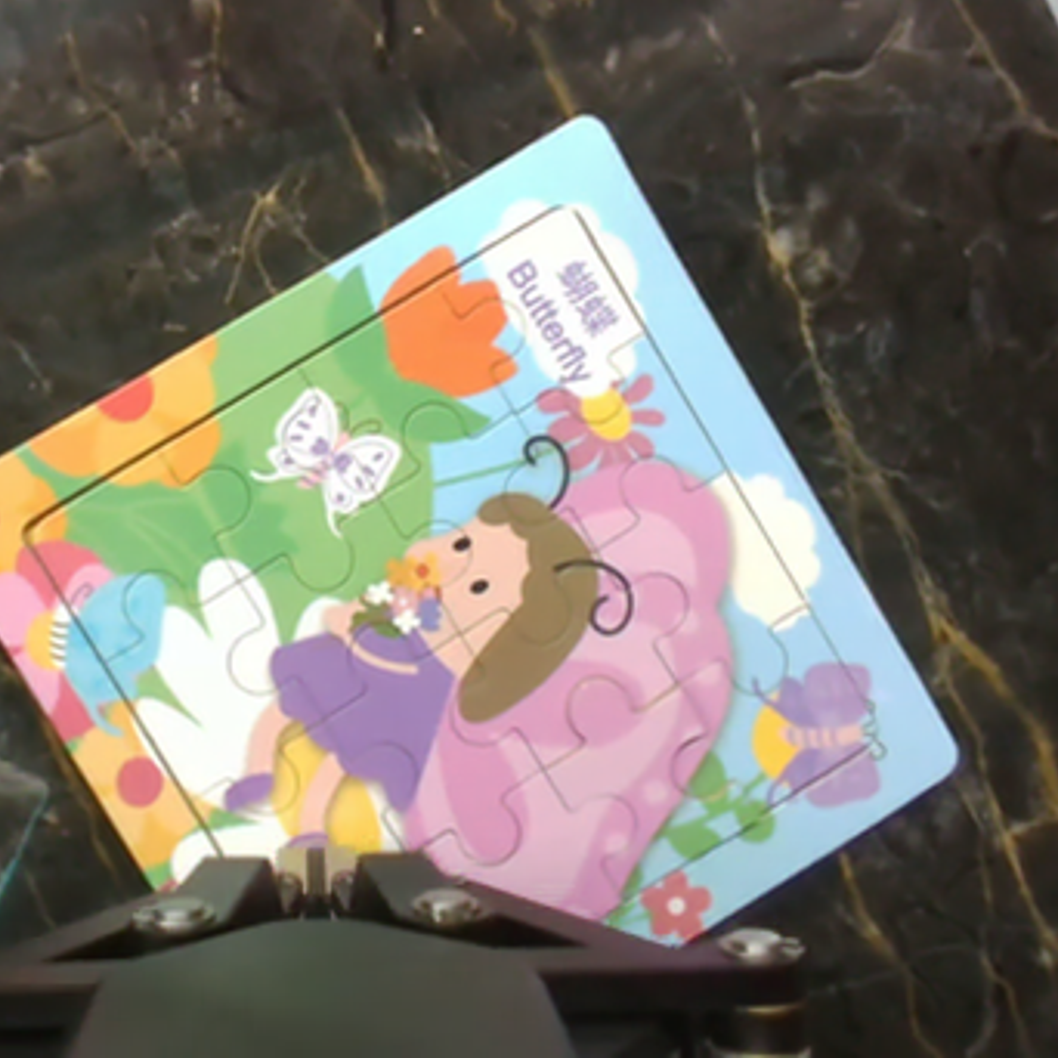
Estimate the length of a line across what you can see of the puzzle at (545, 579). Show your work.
Physical span ~ 14.6 cm
Edges: (119, 830), (778, 443)
Span in pixels = sqrt((778 - 119)**2 + (830 - 443)**2) = 764 px
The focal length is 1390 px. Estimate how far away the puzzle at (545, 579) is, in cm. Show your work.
Depth = focal length * physical span / span in pixels = 1390 * 14.6 / 764 = 26.6 cm
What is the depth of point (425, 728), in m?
0.267
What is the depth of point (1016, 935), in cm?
28.3
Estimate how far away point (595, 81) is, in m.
0.270
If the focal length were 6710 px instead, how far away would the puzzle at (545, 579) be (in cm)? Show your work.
Depth = focal length * physical span / span in pixels = 6710 * 14.6 / 764 = 128.2 cm
